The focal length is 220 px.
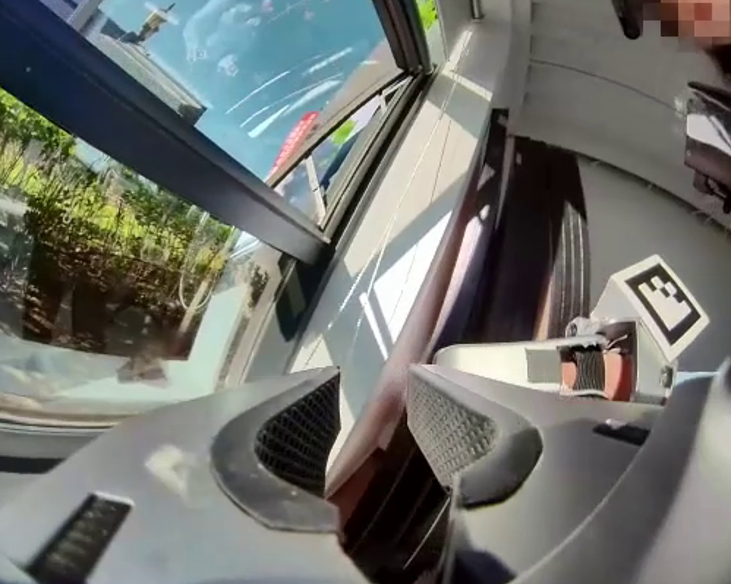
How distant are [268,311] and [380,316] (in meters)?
0.347

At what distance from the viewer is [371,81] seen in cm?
63.2

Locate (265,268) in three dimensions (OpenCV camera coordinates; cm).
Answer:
(-33.1, -7.2, 69.7)

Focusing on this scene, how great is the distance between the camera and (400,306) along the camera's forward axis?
53.0 centimetres

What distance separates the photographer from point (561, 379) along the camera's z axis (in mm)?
98

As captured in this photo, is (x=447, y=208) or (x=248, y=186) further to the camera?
(x=447, y=208)

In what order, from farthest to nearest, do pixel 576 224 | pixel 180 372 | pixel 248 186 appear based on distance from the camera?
pixel 180 372, pixel 576 224, pixel 248 186

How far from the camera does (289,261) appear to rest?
657 millimetres

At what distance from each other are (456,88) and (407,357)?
0.936 m

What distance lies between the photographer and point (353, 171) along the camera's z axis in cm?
57.7

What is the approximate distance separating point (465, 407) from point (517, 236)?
721 mm

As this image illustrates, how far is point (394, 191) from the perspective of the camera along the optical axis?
1.949 ft

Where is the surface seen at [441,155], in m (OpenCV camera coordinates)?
(0.226, -0.398, 0.554)

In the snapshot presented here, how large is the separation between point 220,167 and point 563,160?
104.8cm

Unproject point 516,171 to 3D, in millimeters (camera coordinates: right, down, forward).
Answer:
(545, -418, 623)

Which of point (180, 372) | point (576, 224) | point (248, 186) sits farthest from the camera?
point (180, 372)

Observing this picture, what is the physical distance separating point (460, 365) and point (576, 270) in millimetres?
692

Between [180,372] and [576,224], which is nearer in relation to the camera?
[576,224]

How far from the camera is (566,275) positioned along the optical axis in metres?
0.524

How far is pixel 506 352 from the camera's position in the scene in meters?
0.123

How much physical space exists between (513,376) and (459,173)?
23.03 inches

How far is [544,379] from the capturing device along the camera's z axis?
0.104 metres

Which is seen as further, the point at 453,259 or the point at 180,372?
the point at 180,372
